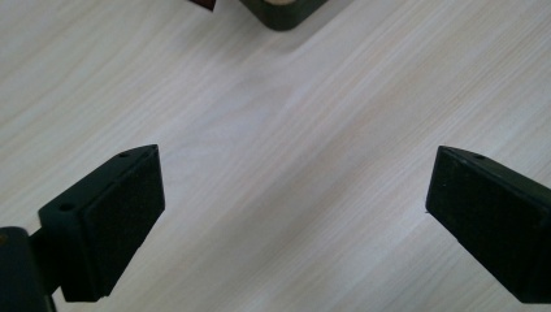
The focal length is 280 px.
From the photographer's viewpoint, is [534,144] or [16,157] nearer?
[534,144]

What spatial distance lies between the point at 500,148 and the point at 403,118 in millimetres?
69

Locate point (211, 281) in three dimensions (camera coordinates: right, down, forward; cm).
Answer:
(-4.4, 8.5, 19.1)

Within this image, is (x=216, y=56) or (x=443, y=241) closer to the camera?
(x=443, y=241)

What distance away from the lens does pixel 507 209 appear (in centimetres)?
6.8

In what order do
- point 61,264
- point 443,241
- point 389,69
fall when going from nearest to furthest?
point 61,264, point 443,241, point 389,69

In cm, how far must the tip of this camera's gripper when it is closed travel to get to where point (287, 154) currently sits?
9.1

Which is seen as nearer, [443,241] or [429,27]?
[443,241]

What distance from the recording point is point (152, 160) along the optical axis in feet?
0.29

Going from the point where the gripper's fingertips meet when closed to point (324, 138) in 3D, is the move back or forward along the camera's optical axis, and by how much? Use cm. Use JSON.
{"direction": "forward", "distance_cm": 9.2}

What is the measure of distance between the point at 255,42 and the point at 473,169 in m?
0.18

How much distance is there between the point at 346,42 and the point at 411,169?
0.11 metres

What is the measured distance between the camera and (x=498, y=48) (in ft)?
0.68

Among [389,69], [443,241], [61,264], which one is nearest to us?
[61,264]

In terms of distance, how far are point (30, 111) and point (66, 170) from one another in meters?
0.06

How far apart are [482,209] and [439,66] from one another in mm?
167

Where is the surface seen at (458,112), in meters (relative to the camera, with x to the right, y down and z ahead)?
(0.130, -0.031, 0.200)

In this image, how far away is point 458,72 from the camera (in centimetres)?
20.5

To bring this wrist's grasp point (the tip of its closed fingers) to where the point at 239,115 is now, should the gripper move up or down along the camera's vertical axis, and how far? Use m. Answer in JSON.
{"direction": "up", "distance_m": 0.033}

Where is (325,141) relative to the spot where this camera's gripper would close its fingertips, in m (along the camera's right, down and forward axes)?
(0.026, -0.013, 0.091)

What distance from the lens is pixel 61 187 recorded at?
0.21 meters

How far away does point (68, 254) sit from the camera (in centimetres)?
6.0

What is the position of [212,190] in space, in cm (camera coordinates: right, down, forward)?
(-4.5, 2.4, 20.2)

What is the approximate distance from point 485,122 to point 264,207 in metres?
0.17

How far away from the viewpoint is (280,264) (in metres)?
0.19

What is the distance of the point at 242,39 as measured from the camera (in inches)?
8.66

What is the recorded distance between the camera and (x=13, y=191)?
0.21 meters
